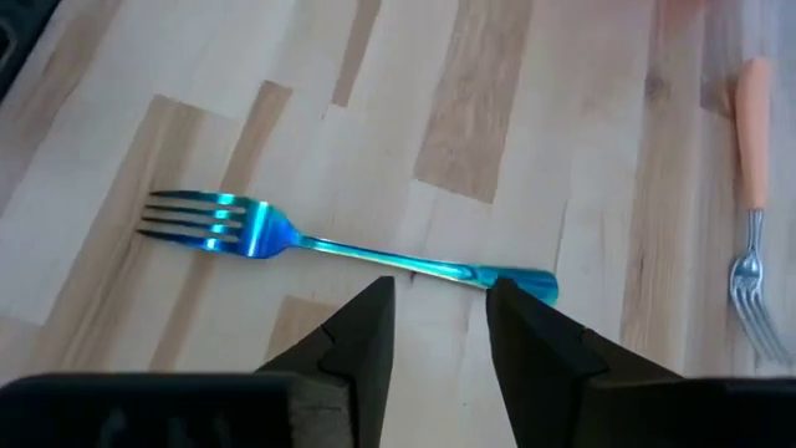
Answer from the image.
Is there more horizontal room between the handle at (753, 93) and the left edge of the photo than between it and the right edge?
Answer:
yes
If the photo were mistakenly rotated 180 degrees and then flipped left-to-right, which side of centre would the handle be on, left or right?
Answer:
right
